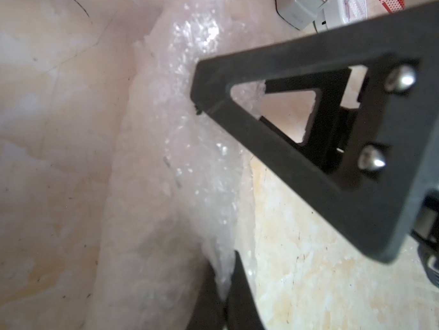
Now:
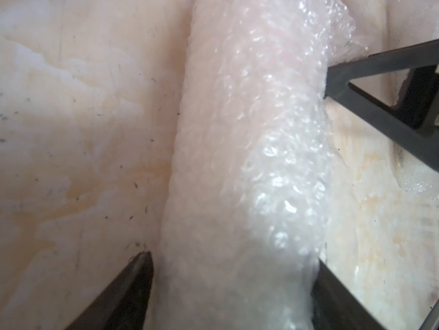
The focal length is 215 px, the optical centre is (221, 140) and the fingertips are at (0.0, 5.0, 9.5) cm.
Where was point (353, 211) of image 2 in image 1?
[325, 275]
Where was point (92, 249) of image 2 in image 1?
[46, 329]
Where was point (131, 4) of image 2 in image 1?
[113, 96]
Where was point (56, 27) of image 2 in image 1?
[41, 123]
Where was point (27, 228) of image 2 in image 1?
out of view
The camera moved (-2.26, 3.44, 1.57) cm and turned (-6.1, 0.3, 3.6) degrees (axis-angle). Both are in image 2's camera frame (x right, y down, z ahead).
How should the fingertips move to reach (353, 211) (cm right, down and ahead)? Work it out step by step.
Match in image 1: (325, 275)
Lens distortion: small
With the camera's turn undone = (325, 275) rotated by (6.1, -0.3, -3.6) degrees = (325, 239)
Parallax in x = 325 - 353 = -28 px
Pixels from centre = 325 - 221 = 104 px
Depth = (focal length * move right - pixels from centre * move ahead) / parallax = (215 * (-2.26) - 104 * 1.57) / (-28) = (-485.9 - 163.28) / (-28) = -649.18 / (-28) = 23.2 cm
Right of the camera: about 14.2 cm
Down from the camera: about 7.1 cm
From the fingertips = (right, down, depth) - fingertips = (14.2, 7.1, 23.2) - (0.0, 5.0, 9.5) = (14.2, 2.1, 13.7) cm
Is that point where the fingertips would close? no
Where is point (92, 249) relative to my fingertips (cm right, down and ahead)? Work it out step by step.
Match in image 1: (46, 329)
Lens distortion: small
With the camera's turn undone = (46, 329) rotated by (6.1, -0.3, -3.6) degrees = (69, 302)
Parallax in y = 302 - 249 = 53 px
Pixels from centre = 302 - 140 = 162 px
Depth = (focal length * move down - pixels from centre * move ahead) / parallax = (215 * 3.44 - 162 * 1.57) / 53 = (739.6 - 254.34) / 53 = 485.26 / 53 = 9.2 cm
Right of the camera: about -5.5 cm
Down from the camera: about 4.3 cm
From the fingertips = (right, down, depth) - fingertips = (-5.5, 4.3, 9.2) - (0.0, 5.0, 9.5) = (-5.5, -0.7, -0.3) cm
Is that point where the fingertips would close? no
